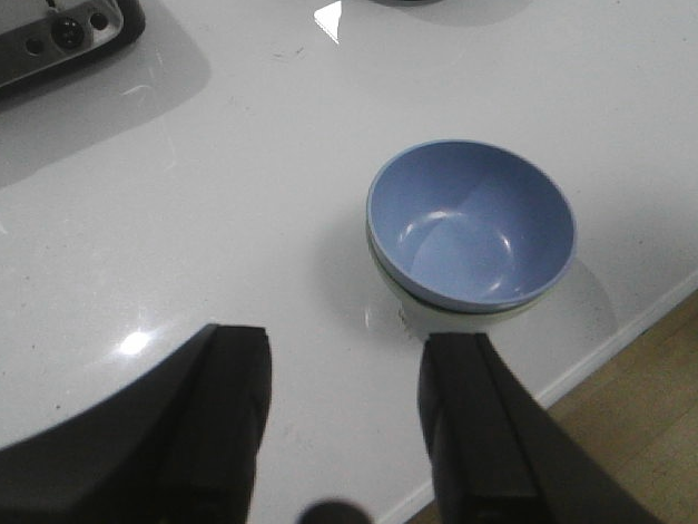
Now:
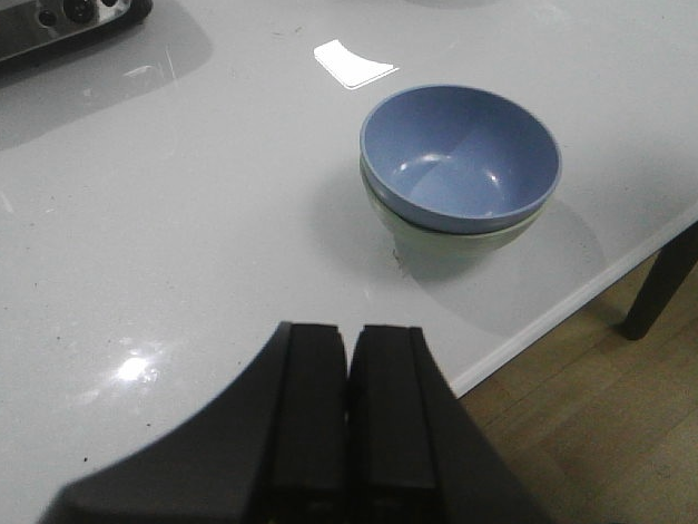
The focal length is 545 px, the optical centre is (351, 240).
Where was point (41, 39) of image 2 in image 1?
[31, 67]
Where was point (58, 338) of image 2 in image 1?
[59, 408]
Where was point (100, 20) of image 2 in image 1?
[91, 44]
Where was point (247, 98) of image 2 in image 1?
[248, 132]
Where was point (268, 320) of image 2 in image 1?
hidden
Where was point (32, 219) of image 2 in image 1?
[28, 271]
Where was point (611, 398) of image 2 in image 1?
[608, 394]
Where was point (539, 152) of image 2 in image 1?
[552, 216]
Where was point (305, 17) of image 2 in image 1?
[307, 35]
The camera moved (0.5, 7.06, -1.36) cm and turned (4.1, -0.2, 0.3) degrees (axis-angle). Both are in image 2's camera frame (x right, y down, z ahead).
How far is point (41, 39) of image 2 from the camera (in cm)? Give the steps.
Match in image 1: (31, 67)
Lens distortion: small
Corrected for the turn = (31, 67) rotated by (-4.1, 0.2, -0.3) degrees = (39, 111)
Parallax in y = 111 - 39 = 72 px
Pixels from centre = 111 - 240 = -129 px
Depth = (focal length * move down - pixels from centre * move ahead) / parallax = (545 * 7.06 - (-129) * (-1.36)) / 72 = (3847.7 - 175.44) / 72 = 3672.26 / 72 = 51.0 cm
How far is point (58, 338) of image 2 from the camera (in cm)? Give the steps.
Match in image 1: (59, 408)
Lens distortion: small
Corrected for the turn = (59, 408) rotated by (-4.1, 0.2, -0.3) degrees = (55, 453)
Parallax in y = 453 - 338 = 115 px
Pixels from centre = 453 - 240 = 213 px
Depth = (focal length * move down - pixels from centre * move ahead) / parallax = (545 * 7.06 - 213 * (-1.36)) / 115 = (3847.7 - (-289.68)) / 115 = 4137.38 / 115 = 36.0 cm
